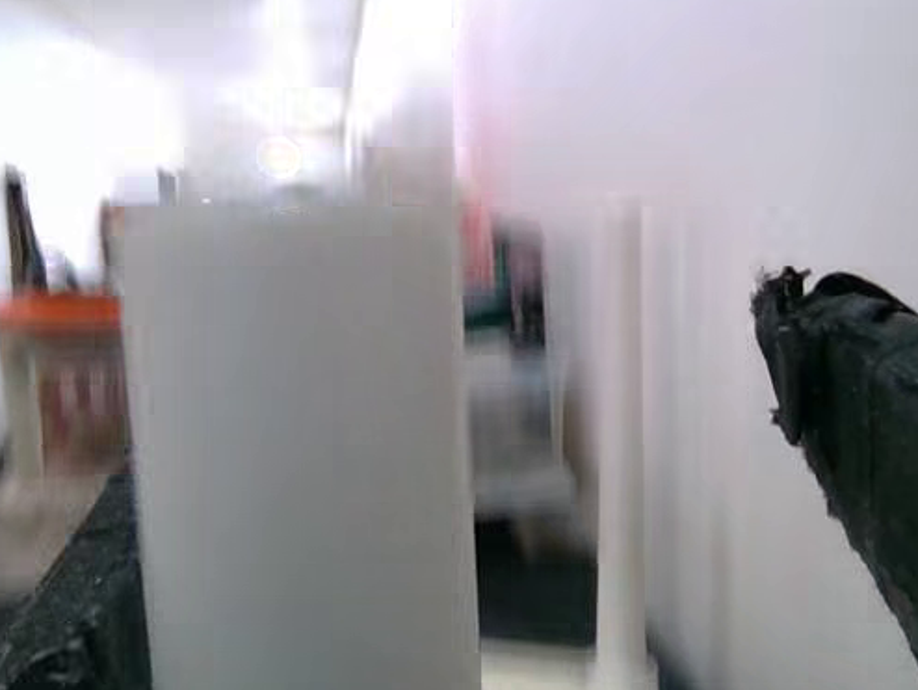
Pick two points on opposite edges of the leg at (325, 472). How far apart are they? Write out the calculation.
True span ≈ 2.8 cm
Endpoints: (136, 483), (468, 465)
Apparent span = √((468 − 136)² + (483 − 465)²) = 332 px
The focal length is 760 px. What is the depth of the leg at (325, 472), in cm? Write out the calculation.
Distance from the camera = focal length × true span / apparent span = 760 × 2.8 / 332 = 6.4 cm
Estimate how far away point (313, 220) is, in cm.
5.8
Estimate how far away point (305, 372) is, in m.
0.06
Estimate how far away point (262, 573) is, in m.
0.06
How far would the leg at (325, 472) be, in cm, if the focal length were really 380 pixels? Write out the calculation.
Distance from the camera = focal length × true span / apparent span = 380 × 2.8 / 332 = 3.2 cm
